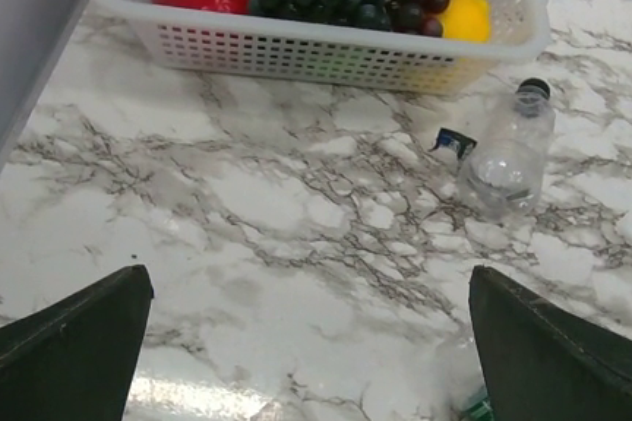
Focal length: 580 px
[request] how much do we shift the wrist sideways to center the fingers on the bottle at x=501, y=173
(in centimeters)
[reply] right: 13.3
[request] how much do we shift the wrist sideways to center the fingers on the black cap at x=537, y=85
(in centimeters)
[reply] right: 19.3
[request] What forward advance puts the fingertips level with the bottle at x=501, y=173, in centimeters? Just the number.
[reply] 21.3
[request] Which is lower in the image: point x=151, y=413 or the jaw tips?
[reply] point x=151, y=413
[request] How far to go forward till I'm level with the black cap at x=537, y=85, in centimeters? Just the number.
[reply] 33.6
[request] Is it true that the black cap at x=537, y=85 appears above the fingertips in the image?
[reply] yes
